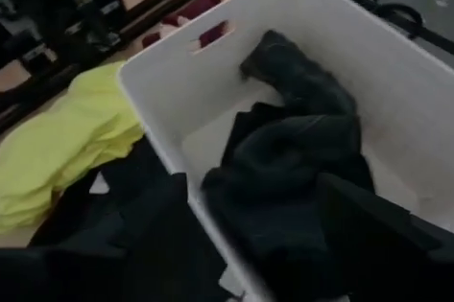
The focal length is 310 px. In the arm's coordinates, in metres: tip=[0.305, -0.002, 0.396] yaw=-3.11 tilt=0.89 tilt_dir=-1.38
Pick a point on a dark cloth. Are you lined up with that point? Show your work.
Dark cloth: at (293, 143)
Spot straight below the gripper: (280, 272)
Gap right in the image ≈ 0.029 m
Gap up in the image ≈ 0.130 m
Image right, in the arm's axes = (cos(yaw), sin(yaw)) = (cos(-3.11), sin(-3.11)) = (-1.000, -0.032)
Image up, in the arm's axes = (-sin(yaw), cos(yaw)) = (0.032, -1.000)
Move = gap right · image right + gap up · image up = 0.029 · (-1.000, -0.032) + 0.130 · (0.032, -1.000) = (-0.025, -0.131) m
Goal = tip + move = (0.305, -0.002) + (-0.025, -0.131) = (0.280, -0.133) m
Length of the move = √((-0.025)² + (-0.131)²) = 0.133 m
Lined up (within 0.02 m)? 0.133 ≥ 0.02, so no
